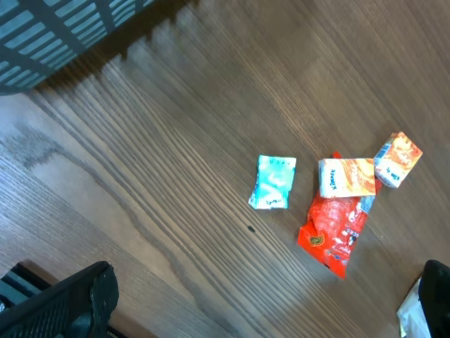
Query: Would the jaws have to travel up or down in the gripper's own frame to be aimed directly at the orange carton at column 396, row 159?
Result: You'd move down.
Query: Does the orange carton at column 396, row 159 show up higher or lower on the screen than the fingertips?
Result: The orange carton at column 396, row 159 is higher in the picture.
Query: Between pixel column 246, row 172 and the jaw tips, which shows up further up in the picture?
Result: Pixel column 246, row 172 is further up in the picture.
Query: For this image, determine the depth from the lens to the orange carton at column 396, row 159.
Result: Depth: 46.7 centimeters.
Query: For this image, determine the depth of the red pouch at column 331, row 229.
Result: Depth: 43.2 centimeters.
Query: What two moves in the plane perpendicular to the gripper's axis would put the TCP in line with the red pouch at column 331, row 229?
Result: Shift 8.9 centimeters to the right and 19.4 centimeters down.
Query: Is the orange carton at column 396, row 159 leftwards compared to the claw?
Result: No.
